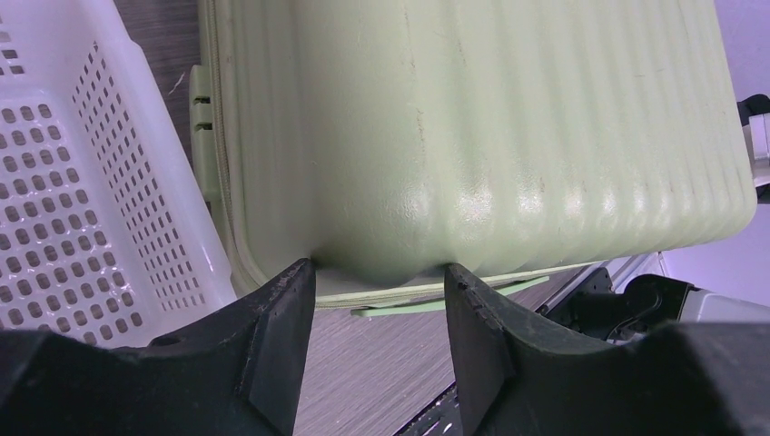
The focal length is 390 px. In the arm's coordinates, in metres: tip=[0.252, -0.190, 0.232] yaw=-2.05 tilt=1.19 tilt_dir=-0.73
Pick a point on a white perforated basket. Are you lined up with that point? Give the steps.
White perforated basket: at (116, 268)
Spot straight below the gripper: (378, 267)
Offset right in the picture ~ -0.091 m
Offset up in the picture ~ 0.014 m
Picture right, in the arm's axes = (cos(yaw), sin(yaw)) = (cos(-2.05), sin(-2.05)) = (-0.461, -0.887)
Picture up, in the arm's axes = (-sin(yaw), cos(yaw)) = (0.887, -0.461)
Move = offset right * picture right + offset up * picture up = -0.091 * (-0.461, -0.887) + 0.014 * (0.887, -0.461) = (0.054, 0.074) m
Goal = tip + move = (0.252, -0.190) + (0.054, 0.074) = (0.306, -0.116) m
Length of the move = sqrt(0.054**2 + 0.074**2) = 0.092 m
Lined up (within 0.02 m)? 0.092 >= 0.02, so no
